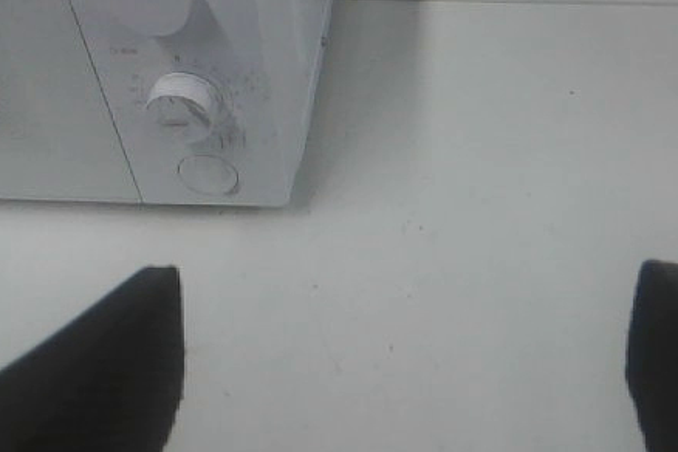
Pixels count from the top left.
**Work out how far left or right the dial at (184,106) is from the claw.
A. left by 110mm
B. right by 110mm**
A

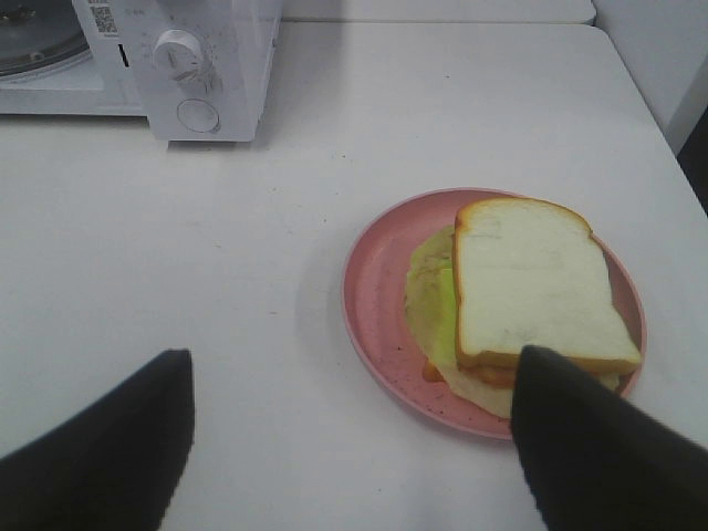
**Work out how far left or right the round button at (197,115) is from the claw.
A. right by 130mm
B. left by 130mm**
B

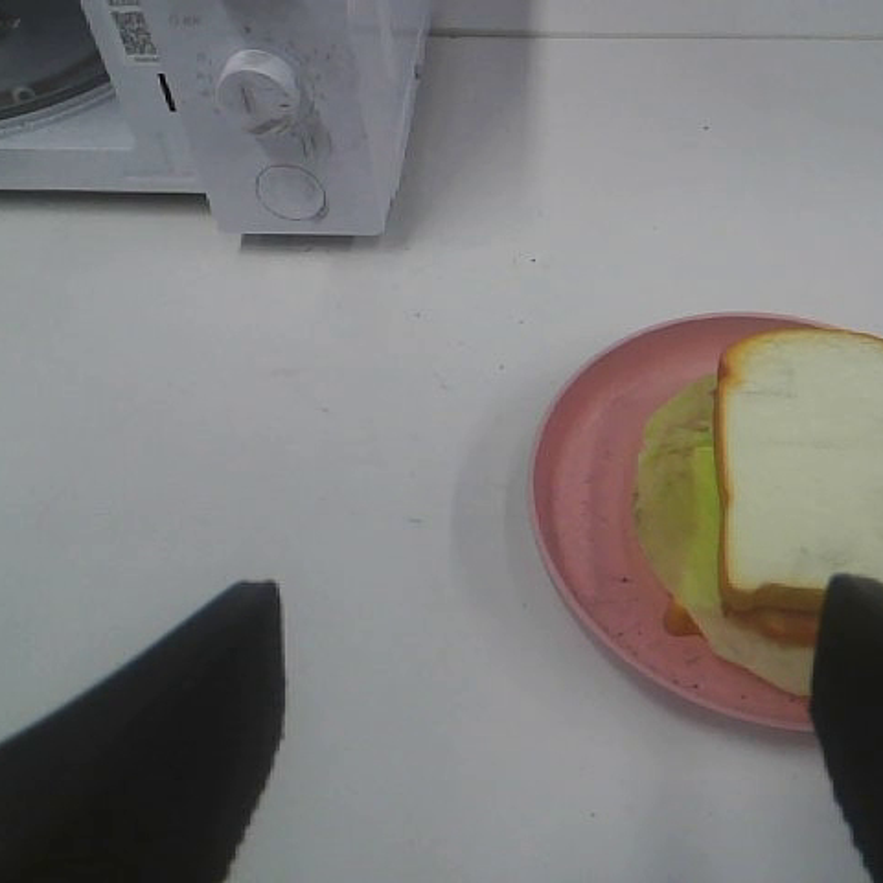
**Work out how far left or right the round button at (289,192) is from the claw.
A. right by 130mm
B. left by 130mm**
B

